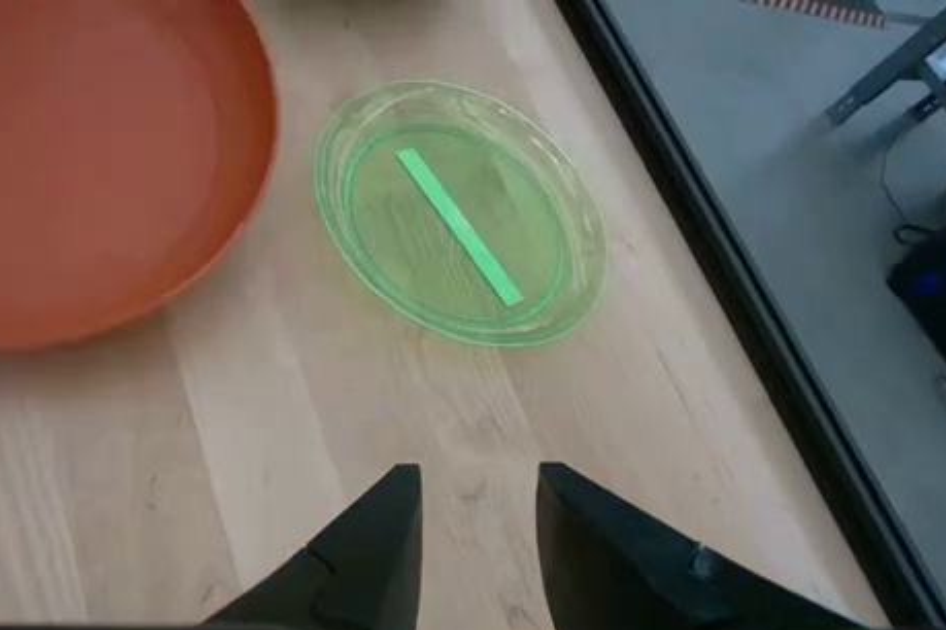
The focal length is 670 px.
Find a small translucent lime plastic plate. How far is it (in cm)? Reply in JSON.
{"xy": [460, 215], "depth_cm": 33.9}
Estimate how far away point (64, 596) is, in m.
0.21
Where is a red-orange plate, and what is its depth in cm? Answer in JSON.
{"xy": [11, 147], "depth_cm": 26.5}
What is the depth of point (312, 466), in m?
0.26
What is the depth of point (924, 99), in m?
2.56
